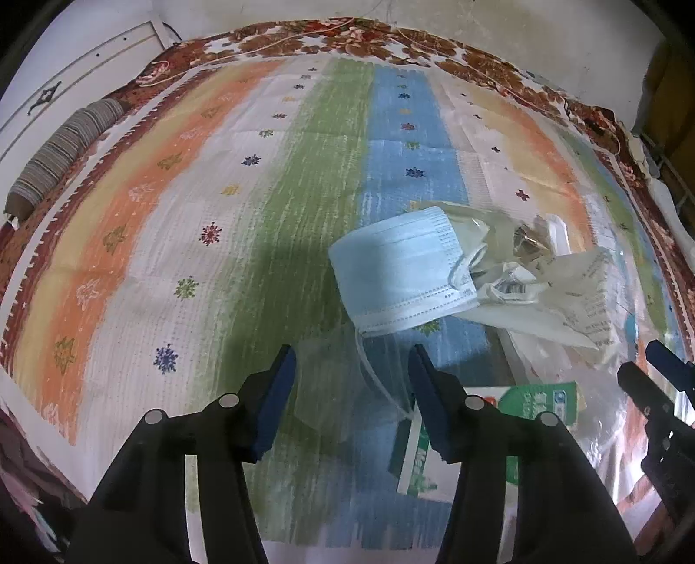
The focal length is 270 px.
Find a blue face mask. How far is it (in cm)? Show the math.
Pixel: (402, 269)
Opposite edges: (395, 217), (429, 321)
Size in pixels = √((429 - 395)² + (321 - 217)²) = 109 px
True size ≈ 6.7 cm
Depth = focal length × true size / size in pixels = 270 × 6.7 / 109 = 16.6 cm
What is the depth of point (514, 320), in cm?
14.4
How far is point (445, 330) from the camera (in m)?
0.191
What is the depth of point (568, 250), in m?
0.200
